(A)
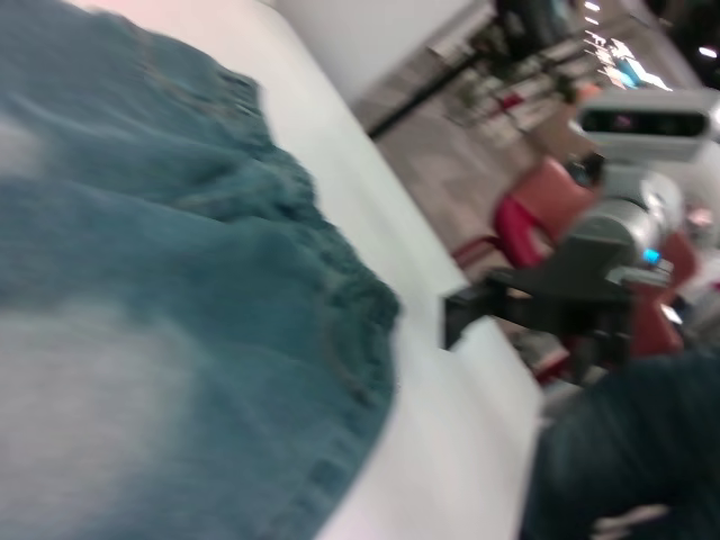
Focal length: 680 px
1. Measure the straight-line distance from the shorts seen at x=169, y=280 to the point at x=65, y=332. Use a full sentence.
The shorts seen at x=169, y=280 and the point at x=65, y=332 sit about 0.061 m from each other.
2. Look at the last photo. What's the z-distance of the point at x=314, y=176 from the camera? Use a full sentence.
The picture puts the point at x=314, y=176 at a depth of 0.580 m.
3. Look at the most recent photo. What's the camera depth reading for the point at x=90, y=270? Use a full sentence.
From the lens, the point at x=90, y=270 is about 0.266 m away.
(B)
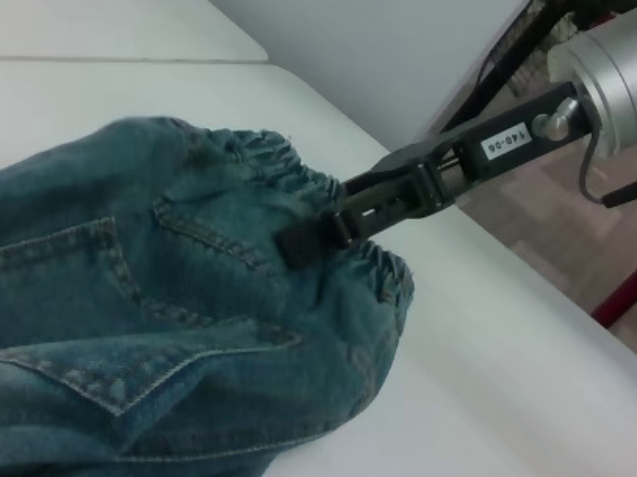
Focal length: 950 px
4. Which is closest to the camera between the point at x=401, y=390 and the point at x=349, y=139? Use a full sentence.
Between the point at x=401, y=390 and the point at x=349, y=139, the one that comes first in depth is the point at x=401, y=390.
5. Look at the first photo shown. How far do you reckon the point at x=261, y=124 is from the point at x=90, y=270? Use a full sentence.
From the point at x=261, y=124 to the point at x=90, y=270 it is 0.293 m.
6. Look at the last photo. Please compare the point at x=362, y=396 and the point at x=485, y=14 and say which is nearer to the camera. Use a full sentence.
Between the point at x=362, y=396 and the point at x=485, y=14, the one more in the foreground is the point at x=362, y=396.
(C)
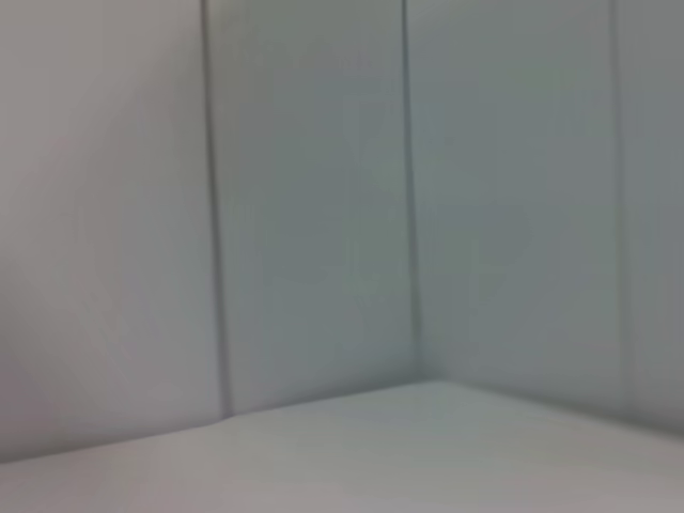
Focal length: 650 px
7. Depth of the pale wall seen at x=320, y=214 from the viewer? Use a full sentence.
The pale wall seen at x=320, y=214 has a depth from the camera of 0.969 m.
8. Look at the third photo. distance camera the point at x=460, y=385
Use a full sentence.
The picture puts the point at x=460, y=385 at a depth of 1.006 m.
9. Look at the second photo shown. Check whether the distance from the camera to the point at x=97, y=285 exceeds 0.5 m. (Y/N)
N
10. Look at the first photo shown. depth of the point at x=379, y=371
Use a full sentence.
Measured from the camera, the point at x=379, y=371 is 0.426 m away.
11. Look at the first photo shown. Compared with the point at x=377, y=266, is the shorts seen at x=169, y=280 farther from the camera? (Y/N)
N
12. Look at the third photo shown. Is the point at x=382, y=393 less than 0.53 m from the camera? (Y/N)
N
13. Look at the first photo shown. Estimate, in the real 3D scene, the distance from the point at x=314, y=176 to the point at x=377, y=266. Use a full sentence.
Going straight from the point at x=314, y=176 to the point at x=377, y=266 covers 0.093 m.
